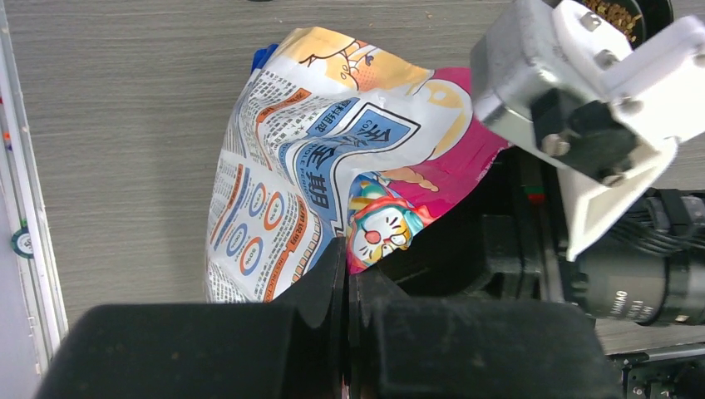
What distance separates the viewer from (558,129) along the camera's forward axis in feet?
0.29

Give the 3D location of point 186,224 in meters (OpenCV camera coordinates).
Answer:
(-0.197, 0.028, 0.425)

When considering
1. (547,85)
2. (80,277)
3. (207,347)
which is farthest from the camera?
(80,277)

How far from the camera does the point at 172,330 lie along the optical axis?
33 mm

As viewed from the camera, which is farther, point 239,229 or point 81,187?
point 81,187

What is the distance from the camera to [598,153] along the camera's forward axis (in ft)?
0.30

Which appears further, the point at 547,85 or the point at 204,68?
the point at 204,68

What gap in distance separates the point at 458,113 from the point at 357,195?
0.222 feet

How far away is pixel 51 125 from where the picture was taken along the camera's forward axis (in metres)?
0.39

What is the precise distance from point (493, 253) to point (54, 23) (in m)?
0.49

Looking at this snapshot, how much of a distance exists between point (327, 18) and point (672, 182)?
0.52 meters

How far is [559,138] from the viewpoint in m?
0.09

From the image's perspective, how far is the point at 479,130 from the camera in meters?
0.16

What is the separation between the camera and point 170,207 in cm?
42.0

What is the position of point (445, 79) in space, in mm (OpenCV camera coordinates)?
(47, -61, 182)

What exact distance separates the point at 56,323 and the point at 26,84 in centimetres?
27.9

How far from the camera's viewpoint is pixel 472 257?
13.7cm

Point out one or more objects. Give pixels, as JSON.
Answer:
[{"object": "bag", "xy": [332, 159]}]
